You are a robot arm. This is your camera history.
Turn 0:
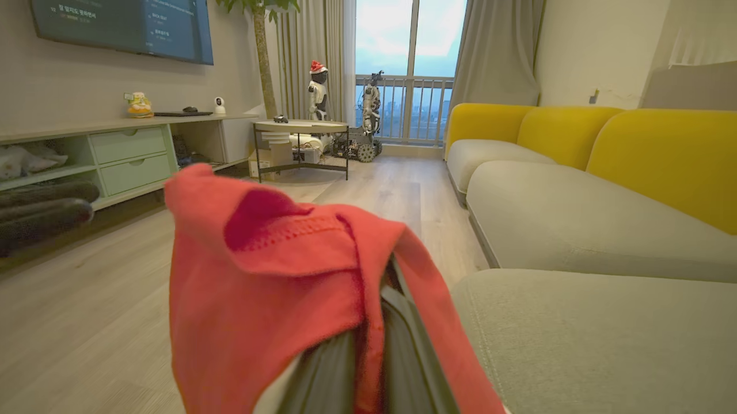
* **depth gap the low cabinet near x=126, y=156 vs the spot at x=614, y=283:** 3.0 ft
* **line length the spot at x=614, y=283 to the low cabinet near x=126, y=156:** 6.2 ft
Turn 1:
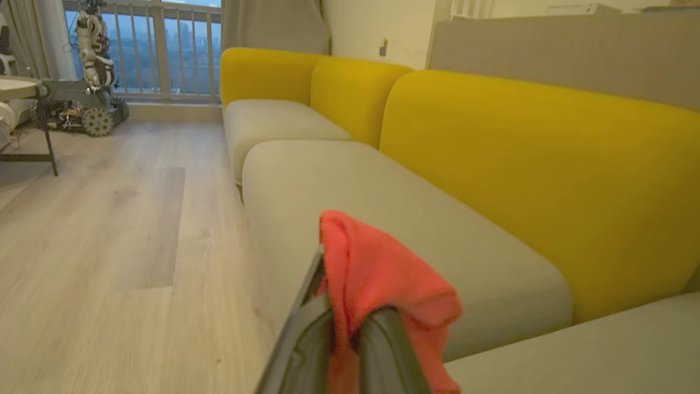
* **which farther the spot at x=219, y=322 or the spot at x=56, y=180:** The spot at x=56, y=180
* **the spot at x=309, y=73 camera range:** 8.4 ft
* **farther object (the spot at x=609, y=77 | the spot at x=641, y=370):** The spot at x=609, y=77
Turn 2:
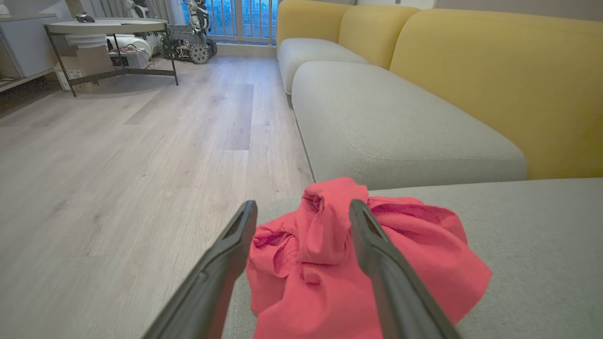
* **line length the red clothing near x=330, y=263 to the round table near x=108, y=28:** 6.8 ft
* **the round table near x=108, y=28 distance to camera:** 4.8 ft
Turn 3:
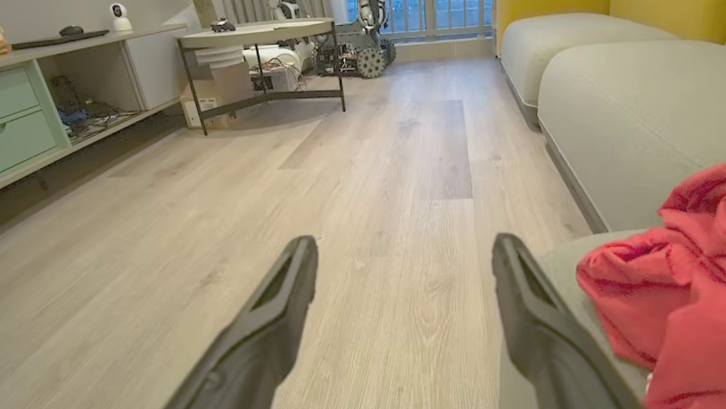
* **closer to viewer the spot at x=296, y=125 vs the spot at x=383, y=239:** The spot at x=383, y=239
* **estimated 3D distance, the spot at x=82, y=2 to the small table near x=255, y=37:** 3.0 ft
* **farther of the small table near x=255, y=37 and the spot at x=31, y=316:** The small table near x=255, y=37
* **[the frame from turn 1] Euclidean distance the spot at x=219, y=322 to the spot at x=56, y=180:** 4.7 ft
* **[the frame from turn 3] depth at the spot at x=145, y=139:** 7.6 ft
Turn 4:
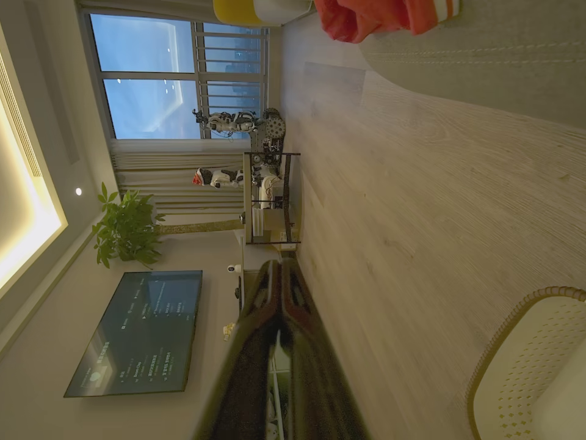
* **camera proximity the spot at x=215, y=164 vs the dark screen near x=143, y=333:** The dark screen near x=143, y=333
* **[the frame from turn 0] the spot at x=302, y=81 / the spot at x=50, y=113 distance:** 8.4 ft
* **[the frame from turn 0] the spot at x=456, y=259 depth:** 4.1 ft
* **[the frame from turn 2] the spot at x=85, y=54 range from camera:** 5.4 ft
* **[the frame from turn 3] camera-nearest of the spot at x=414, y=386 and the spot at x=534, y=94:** The spot at x=414, y=386
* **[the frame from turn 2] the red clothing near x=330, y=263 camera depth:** 0.7 ft
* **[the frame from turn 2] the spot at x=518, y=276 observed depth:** 1.0 ft
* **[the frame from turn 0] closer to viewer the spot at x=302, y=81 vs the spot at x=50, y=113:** The spot at x=50, y=113
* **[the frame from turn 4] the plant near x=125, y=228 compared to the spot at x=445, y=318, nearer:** The spot at x=445, y=318
